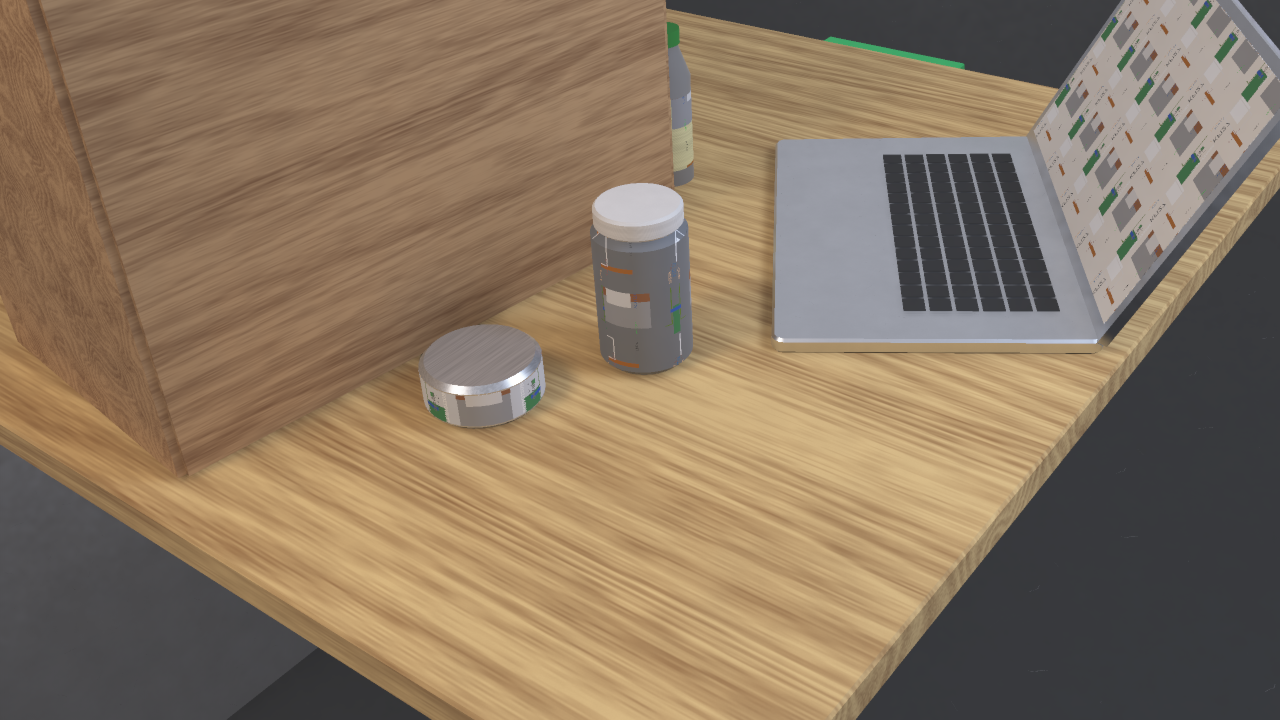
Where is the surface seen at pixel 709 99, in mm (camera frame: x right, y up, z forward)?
(70, 263, 1347)

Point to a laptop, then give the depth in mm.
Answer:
(1031, 202), 1100 mm

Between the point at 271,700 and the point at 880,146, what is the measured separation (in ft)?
4.05

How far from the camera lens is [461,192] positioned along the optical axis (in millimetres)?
949

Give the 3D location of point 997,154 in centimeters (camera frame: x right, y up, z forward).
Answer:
(31.6, 18.1, 117.6)

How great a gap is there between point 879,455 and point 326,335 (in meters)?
0.38

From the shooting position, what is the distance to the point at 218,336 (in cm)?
84.8

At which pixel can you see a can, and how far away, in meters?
(482, 376), 0.891 meters

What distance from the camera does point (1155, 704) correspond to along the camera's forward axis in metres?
1.82

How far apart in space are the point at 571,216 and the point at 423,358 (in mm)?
192

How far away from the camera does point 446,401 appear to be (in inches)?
35.02

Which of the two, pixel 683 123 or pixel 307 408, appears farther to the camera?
pixel 683 123

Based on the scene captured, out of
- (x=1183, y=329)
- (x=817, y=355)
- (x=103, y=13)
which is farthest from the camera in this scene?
(x=1183, y=329)

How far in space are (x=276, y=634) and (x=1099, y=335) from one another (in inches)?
53.62

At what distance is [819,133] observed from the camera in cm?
126.4

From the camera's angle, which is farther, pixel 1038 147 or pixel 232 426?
pixel 1038 147

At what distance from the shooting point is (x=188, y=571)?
1746mm

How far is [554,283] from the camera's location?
3.451 ft

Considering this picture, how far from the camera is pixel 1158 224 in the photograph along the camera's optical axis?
0.91m
